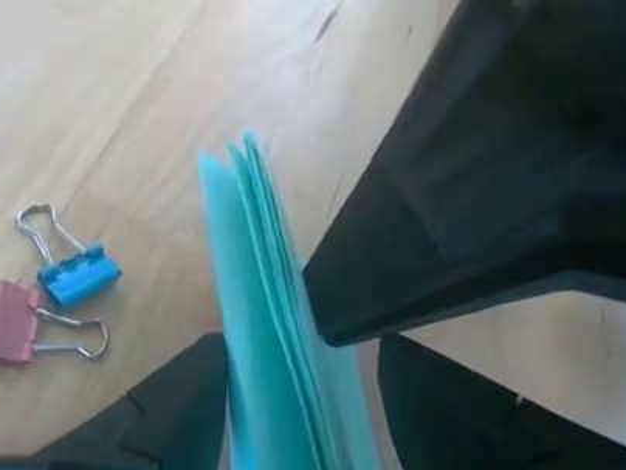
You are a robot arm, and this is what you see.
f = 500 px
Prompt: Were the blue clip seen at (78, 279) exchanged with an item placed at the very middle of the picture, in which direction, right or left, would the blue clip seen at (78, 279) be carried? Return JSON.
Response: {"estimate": "right"}

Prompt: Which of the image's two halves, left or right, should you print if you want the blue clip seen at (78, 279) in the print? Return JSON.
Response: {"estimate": "left"}

